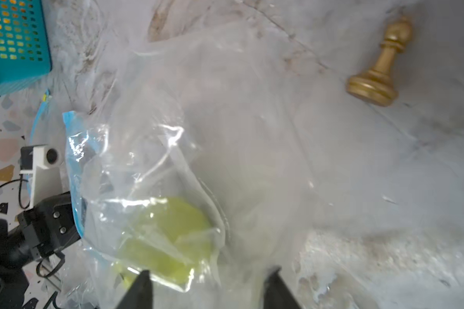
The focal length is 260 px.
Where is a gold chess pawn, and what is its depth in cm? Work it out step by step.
Location: (381, 65)
Edges: (364, 99), (412, 32)
Size in pixels = sqrt((412 - 364)^2 + (99 - 32)^2) = 82 px
Physical size ≈ 3.9 cm
Distance = focal length * physical size / size in pixels = 260 * 3.9 / 82 = 12.4 cm
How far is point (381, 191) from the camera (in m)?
0.152
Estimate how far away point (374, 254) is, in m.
0.160
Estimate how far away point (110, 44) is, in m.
0.330
